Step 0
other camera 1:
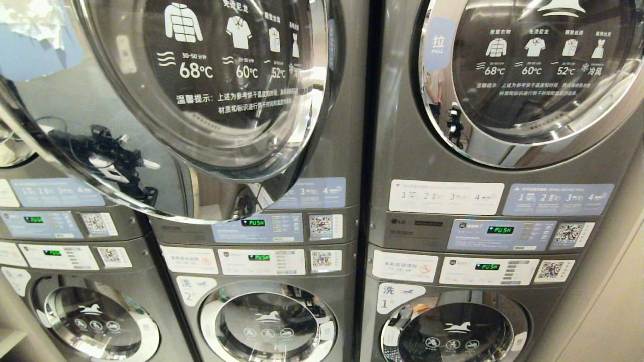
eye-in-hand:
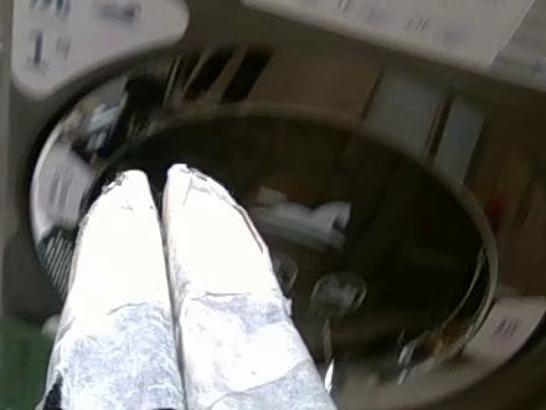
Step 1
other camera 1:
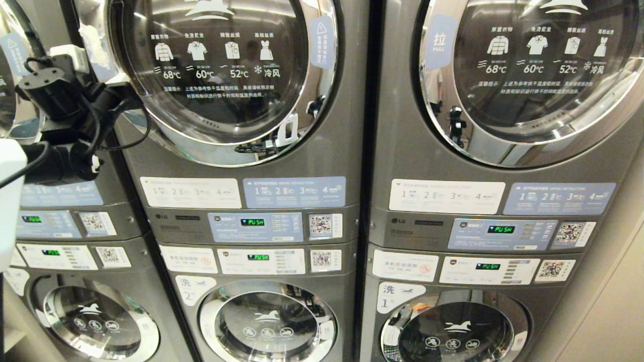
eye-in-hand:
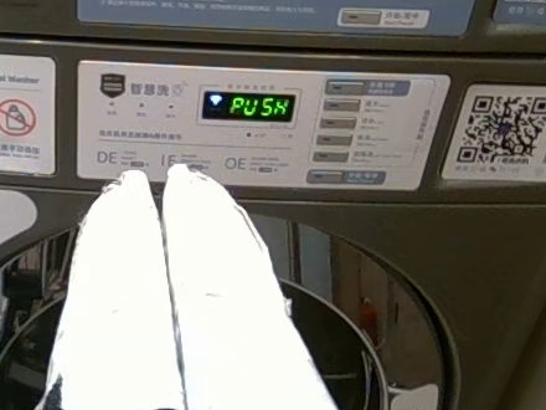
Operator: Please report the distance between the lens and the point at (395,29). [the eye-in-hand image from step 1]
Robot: 61.8 cm
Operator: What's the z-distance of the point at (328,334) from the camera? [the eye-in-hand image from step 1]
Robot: 81.4 cm
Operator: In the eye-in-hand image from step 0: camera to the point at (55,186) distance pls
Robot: 82.0 cm
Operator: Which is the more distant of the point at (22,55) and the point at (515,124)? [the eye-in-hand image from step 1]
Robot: The point at (515,124)
